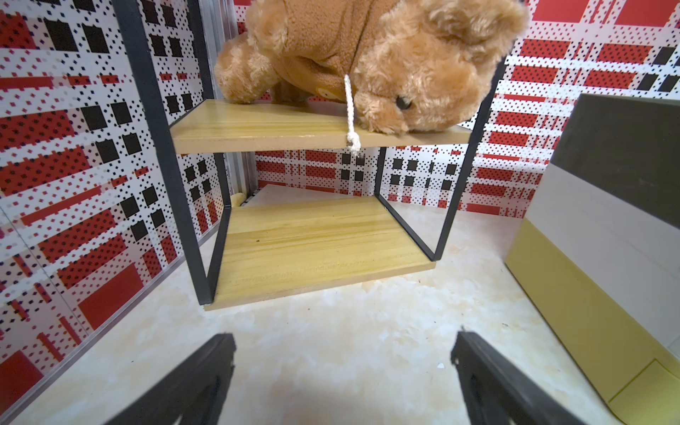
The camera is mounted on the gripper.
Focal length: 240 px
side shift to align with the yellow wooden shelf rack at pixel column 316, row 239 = left by 40 millimeters
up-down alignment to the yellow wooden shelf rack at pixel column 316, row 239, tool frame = down by 110 millimeters
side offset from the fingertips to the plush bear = right by 20 millimeters
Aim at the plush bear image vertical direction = up
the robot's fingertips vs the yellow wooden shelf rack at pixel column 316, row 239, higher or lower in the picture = lower
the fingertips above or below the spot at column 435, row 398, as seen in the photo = above
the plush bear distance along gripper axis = 165 millimeters
